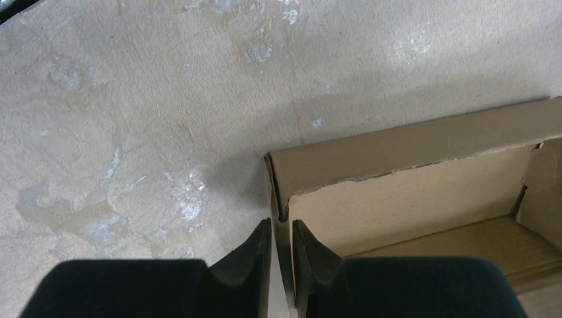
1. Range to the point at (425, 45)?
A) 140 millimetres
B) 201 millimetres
A) 140 millimetres
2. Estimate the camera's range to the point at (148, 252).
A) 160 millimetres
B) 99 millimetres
A) 160 millimetres
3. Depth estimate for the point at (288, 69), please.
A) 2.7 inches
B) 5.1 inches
B) 5.1 inches
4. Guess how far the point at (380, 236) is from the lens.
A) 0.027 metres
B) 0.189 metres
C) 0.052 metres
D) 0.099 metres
B) 0.189 metres
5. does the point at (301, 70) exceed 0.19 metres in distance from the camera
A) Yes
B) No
B) No
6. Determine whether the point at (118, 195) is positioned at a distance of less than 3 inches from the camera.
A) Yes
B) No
B) No
